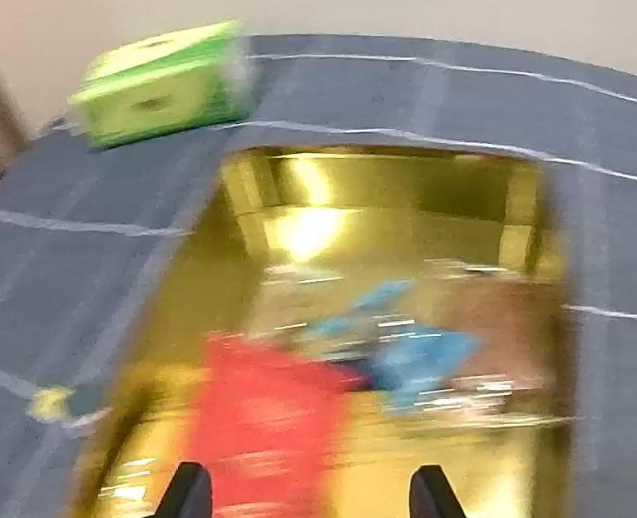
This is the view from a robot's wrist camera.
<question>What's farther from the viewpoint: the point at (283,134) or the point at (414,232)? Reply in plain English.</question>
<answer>I think the point at (283,134).</answer>
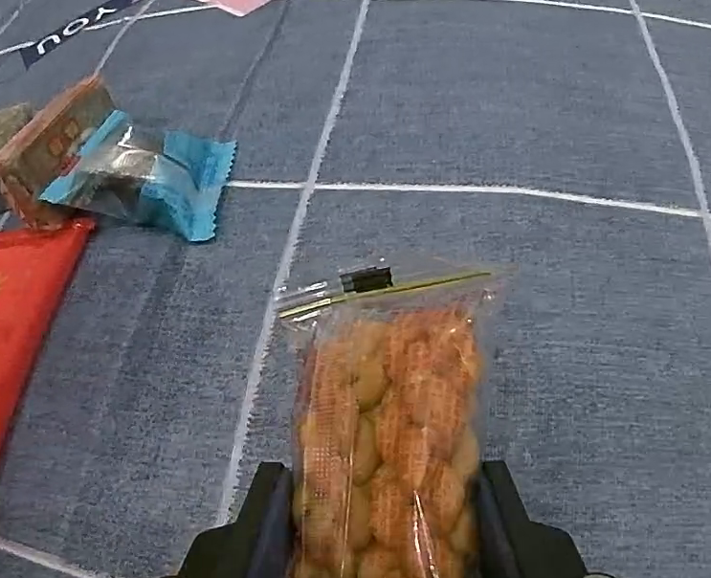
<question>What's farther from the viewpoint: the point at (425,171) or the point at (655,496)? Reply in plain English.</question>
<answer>I think the point at (425,171).</answer>
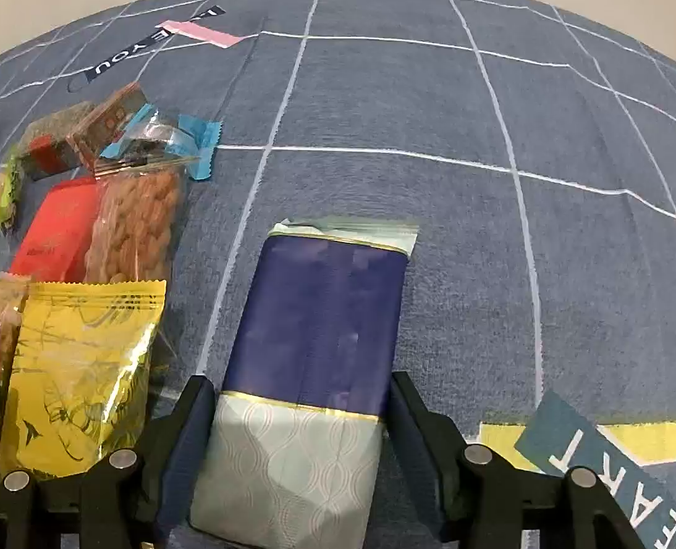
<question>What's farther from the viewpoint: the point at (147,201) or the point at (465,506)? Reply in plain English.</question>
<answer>I think the point at (147,201).</answer>
